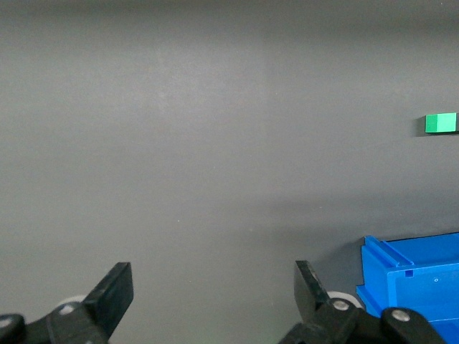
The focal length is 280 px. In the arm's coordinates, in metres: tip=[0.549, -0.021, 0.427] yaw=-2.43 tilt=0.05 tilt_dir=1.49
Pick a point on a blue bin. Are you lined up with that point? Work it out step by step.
Blue bin: at (412, 274)
Going straight down, the gripper lands at: (234, 179)
Error right in the image ~ 0.299 m
Error up in the image ~ -0.146 m
Image right, in the arm's axes = (cos(yaw), sin(yaw)) = (cos(-2.43), sin(-2.43)) = (-0.757, -0.653)
Image up, in the arm's axes = (-sin(yaw), cos(yaw)) = (0.653, -0.757)
Move = error right * image right + error up * image up = 0.299 * (-0.757, -0.653) + (-0.146) * (0.653, -0.757) = (-0.322, -0.085) m
Target = tip + move = (0.549, -0.021) + (-0.322, -0.085) = (0.227, -0.106) m
Distance to move = sqrt((-0.322)**2 + (-0.085)**2) = 0.333 m
Lined up (within 0.02 m)? 0.333 >= 0.02, so no
